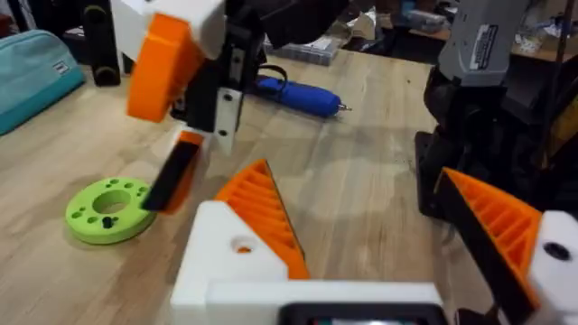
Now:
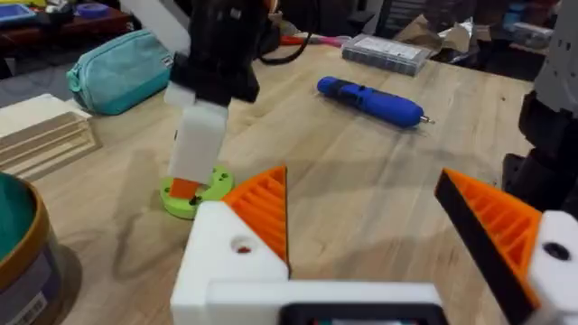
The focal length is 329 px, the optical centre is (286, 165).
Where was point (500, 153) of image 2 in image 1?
[411, 131]
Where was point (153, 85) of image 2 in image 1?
[46, 97]
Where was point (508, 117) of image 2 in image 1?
[414, 98]
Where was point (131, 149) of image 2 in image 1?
[25, 173]
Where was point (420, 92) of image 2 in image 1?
[335, 81]
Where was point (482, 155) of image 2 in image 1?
[397, 136]
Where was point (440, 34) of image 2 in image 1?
[348, 24]
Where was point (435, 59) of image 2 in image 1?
[346, 48]
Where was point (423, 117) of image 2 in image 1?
[340, 105]
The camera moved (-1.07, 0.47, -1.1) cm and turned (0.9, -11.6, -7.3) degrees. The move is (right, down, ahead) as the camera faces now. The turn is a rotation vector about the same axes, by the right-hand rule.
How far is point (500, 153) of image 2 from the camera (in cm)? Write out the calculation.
In image 1: (411, 131)
Lens distortion: small
Without the rotation = (411, 131) rotated by (-0.9, 11.6, 7.3) degrees = (498, 155)
Disparity in x = 498 - 500 = -2 px, too small to triangulate
Estimated depth ≈ 53.2 cm
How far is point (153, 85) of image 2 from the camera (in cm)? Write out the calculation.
In image 1: (46, 97)
Lens distortion: small
Without the rotation = (46, 97) rotated by (-0.9, 11.6, 7.3) degrees = (145, 87)
Disparity in x = 145 - 153 = -8 px, too small to triangulate
Estimated depth ≈ 61.1 cm
